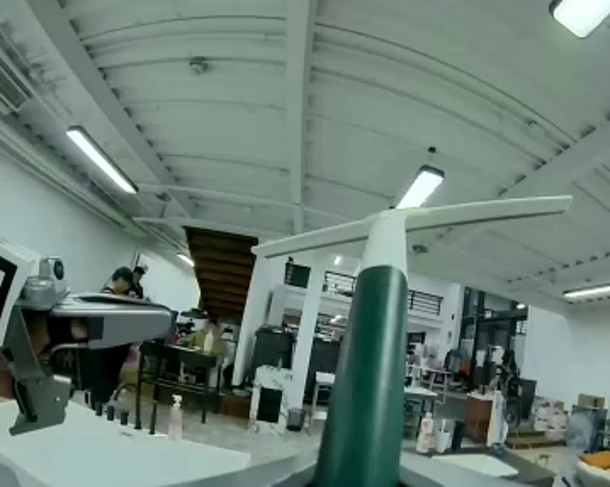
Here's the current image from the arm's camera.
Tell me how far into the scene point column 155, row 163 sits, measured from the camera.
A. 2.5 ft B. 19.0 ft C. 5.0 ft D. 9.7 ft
D.
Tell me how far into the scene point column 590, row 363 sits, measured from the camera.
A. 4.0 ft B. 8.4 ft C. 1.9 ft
B.
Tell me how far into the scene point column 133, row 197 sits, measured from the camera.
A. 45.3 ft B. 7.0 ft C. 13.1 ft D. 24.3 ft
C.
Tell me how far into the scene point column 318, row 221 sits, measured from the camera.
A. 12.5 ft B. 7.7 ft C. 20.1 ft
A.
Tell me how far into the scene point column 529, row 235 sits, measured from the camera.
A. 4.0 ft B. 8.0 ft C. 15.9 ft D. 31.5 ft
B.
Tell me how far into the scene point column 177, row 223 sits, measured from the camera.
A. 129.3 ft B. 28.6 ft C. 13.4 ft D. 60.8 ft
C.
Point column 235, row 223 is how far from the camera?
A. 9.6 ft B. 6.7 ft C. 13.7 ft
C.
